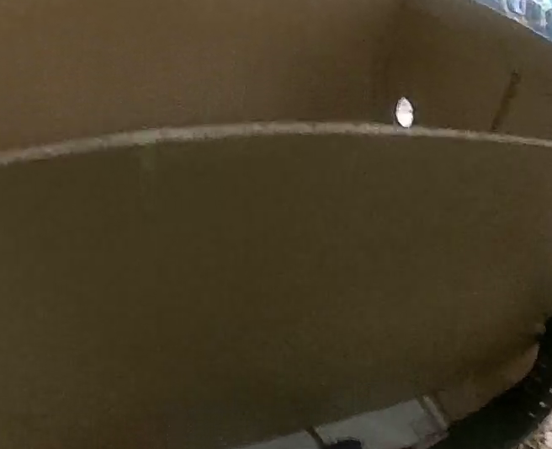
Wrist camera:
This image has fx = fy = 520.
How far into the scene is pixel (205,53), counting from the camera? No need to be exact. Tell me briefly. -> I'd estimate 30 centimeters.
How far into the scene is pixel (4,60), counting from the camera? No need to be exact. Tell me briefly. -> I'd estimate 26 centimeters.
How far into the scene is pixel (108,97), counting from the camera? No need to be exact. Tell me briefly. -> I'd estimate 30 centimeters.
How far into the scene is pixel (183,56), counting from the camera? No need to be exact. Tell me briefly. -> I'd estimate 30 centimeters.
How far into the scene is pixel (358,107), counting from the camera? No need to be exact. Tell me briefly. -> I'd estimate 33 centimeters.
